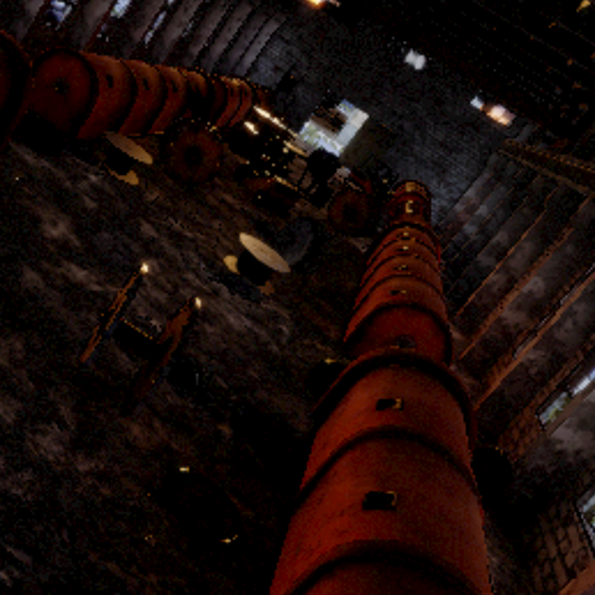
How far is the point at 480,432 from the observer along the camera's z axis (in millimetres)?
21069

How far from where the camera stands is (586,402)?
1623 centimetres

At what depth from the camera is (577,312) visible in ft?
66.6

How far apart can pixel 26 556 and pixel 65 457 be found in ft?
5.66

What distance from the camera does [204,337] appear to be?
1464cm

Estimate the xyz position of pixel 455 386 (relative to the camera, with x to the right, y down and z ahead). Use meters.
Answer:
(2.55, 1.38, 14.12)

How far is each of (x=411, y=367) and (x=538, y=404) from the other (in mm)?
7453

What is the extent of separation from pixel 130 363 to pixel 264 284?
26.0 feet

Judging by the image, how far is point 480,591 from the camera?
28.2ft

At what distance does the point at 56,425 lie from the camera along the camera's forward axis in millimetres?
9560

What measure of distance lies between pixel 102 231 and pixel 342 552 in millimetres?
9416

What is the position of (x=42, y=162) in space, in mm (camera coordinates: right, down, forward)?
(-6077, -3197, 16571)

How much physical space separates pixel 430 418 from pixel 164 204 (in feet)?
34.7

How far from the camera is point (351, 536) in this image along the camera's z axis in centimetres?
892

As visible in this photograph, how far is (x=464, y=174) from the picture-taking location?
50623 millimetres

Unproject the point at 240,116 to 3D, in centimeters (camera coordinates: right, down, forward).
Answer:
(-302, -954, 3787)

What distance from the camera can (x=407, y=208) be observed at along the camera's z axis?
36242 mm
